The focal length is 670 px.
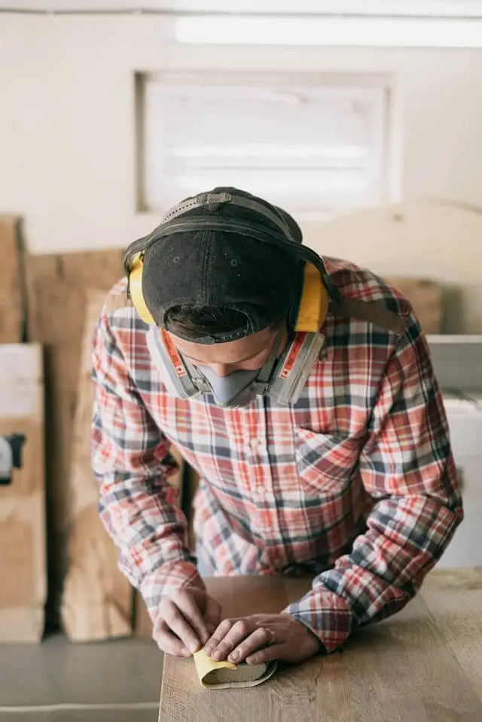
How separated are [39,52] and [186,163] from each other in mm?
707

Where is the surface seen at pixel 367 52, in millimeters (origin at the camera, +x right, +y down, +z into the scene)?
(503, -1226, 2666)

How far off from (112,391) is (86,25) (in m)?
1.92

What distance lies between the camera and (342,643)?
1.16m

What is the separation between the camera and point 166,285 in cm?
93

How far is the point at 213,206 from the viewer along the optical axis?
3.15 ft

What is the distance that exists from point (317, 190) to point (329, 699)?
2.20 meters

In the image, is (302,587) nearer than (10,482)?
Yes

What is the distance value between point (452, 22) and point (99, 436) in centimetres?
214

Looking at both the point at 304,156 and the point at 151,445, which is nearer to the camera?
the point at 151,445

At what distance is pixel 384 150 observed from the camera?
9.20 ft

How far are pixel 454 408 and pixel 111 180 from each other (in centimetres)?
159

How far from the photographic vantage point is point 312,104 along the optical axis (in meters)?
2.78

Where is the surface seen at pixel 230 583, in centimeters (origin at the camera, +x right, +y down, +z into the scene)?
(-2, 46, 138)

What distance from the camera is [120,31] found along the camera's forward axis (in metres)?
2.62

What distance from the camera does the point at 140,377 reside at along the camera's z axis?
1.29m

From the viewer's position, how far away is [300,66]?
8.75 feet

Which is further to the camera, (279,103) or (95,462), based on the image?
(279,103)

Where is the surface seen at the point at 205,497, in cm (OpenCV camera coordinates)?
(-8, 32, 159)

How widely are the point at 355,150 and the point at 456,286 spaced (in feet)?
2.37

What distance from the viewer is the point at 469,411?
2.24m
